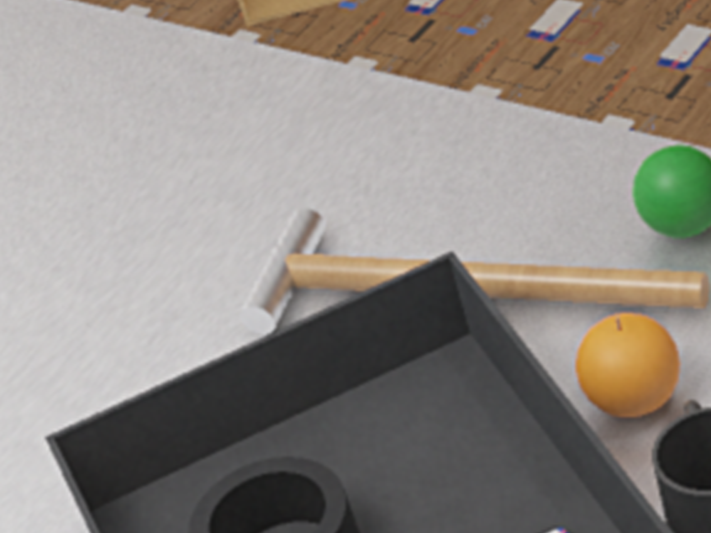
- What's the z-distance of the spot at (267, 442) from the camera? Reply in plain English.
- Roughly 1.57m.
- What's the z-distance of the spot at (149, 509) from the camera? Reply in plain English.
- Roughly 1.54m.
- What's the z-distance of the spot at (692, 139) from the camera? Reply in plain English.
- Roughly 2.86m.
- What's the z-distance of the spot at (497, 465) from the camera? Reply in plain English.
- Roughly 1.50m.
- What's the z-distance of the spot at (480, 433) from the camera? Reply in plain English.
- Roughly 1.52m.
- What's the z-distance of the spot at (611, 144) from the camera? Reply in plain English.
- Roughly 1.73m.
- Along the viewing direction, how far away is the spot at (677, 275)? Reply in plain English.
- Roughly 1.56m from the viewpoint.
